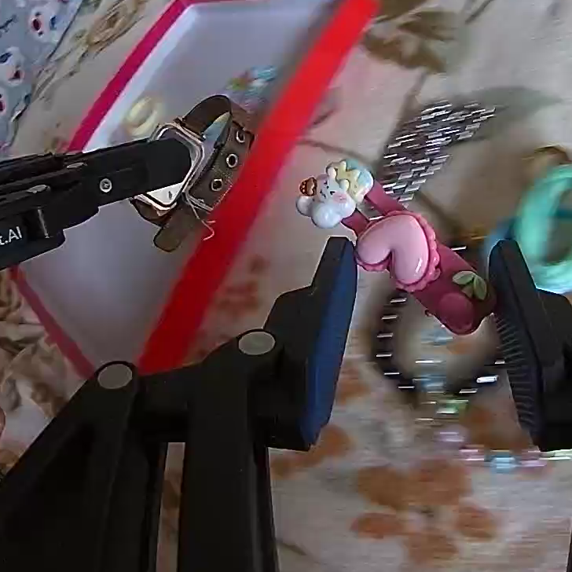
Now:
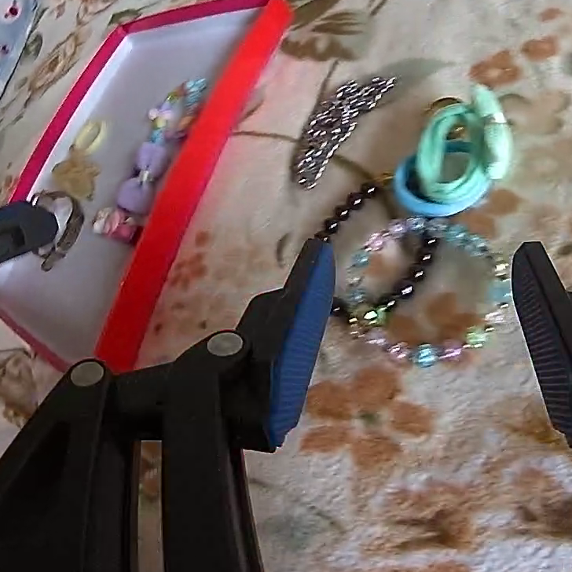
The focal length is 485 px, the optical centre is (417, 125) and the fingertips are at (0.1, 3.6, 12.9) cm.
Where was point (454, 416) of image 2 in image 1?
[521, 526]
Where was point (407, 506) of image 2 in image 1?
out of view
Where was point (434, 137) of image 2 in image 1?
[541, 202]
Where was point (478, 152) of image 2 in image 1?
out of view
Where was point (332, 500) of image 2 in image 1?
out of view
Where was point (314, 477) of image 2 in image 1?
[361, 559]
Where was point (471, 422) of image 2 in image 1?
[538, 535]
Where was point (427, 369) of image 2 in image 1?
[503, 475]
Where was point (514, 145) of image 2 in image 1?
out of view
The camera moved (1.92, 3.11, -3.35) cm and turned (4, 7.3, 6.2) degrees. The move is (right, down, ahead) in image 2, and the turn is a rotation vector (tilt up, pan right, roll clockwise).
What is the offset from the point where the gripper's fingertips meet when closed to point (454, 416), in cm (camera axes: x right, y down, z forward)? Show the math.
Match in image 1: (521, 526)
Lens distortion: too large to triangulate
Depth ≈ 13.3 cm
Right of the camera ≈ 1.2 cm
Down from the camera ≈ 9.2 cm
Offset = (right, down, depth) - fingertips = (1.2, 9.2, 13.3) - (0.1, 3.6, 12.9) = (1.1, 5.6, 0.4) cm
Between the fingers? no
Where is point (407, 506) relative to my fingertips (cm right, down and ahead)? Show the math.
Match in image 1: out of view, so can't triangulate
Depth ≈ 11.5 cm
Right of the camera ≈ -0.3 cm
Down from the camera ≈ 11.7 cm
Offset = (right, down, depth) - fingertips = (-0.3, 11.7, 11.5) - (0.1, 3.6, 12.9) = (-0.4, 8.1, -1.4) cm
Between the fingers? no
